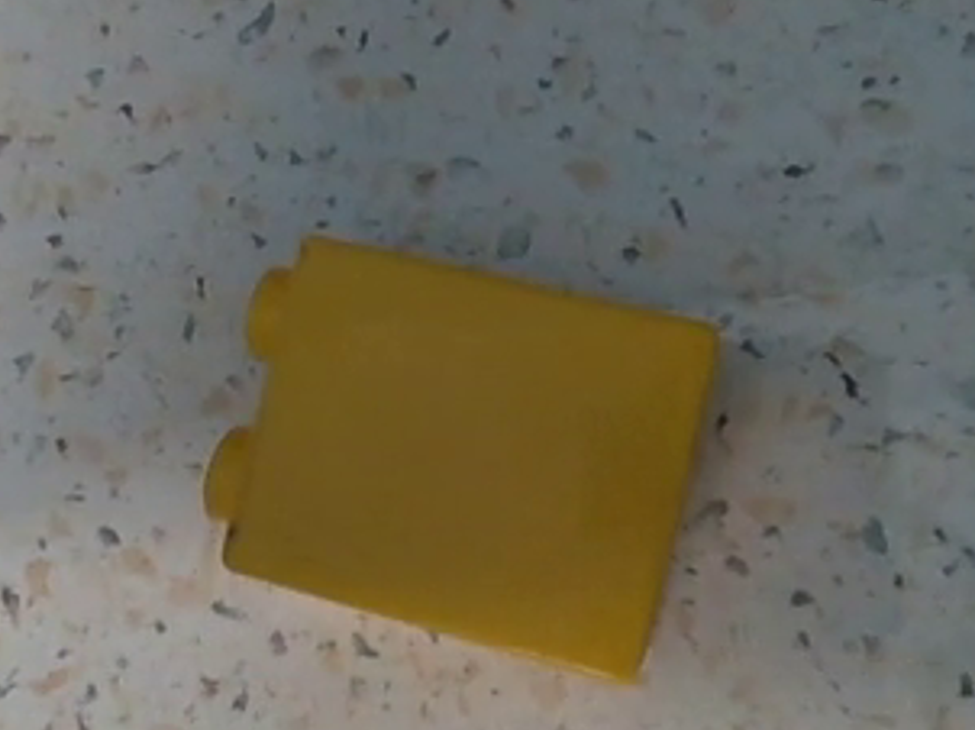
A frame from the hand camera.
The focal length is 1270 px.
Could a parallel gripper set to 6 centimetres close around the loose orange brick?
Yep.
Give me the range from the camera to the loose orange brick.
About 11.2 centimetres.
